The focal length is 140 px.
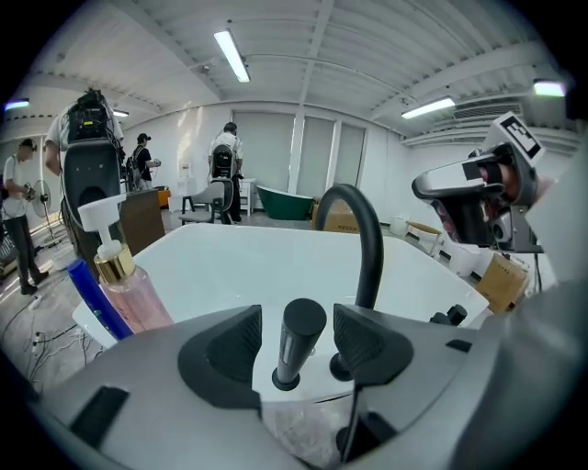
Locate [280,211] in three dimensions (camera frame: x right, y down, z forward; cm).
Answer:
(-33.6, -54.5, 279.5)

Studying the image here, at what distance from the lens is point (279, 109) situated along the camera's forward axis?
2.481 metres

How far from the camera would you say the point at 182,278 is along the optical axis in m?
0.547

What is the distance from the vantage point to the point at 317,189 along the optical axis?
3.421 m

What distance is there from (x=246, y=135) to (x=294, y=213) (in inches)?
86.43

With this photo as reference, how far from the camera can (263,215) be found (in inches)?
120.90

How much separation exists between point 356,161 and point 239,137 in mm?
2957

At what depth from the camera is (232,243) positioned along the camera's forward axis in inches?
28.01

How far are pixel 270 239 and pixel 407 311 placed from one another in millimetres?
930

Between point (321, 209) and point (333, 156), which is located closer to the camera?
point (321, 209)

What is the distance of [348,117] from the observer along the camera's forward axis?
2.633m

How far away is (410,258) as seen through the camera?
74.2 centimetres

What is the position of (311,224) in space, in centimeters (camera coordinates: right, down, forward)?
(29.2, -27.3, 272.5)

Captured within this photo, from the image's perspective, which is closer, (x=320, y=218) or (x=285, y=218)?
(x=320, y=218)

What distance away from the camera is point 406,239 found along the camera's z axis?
2.924 metres

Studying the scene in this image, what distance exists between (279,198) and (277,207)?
18.2 centimetres

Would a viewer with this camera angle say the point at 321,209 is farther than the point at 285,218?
No
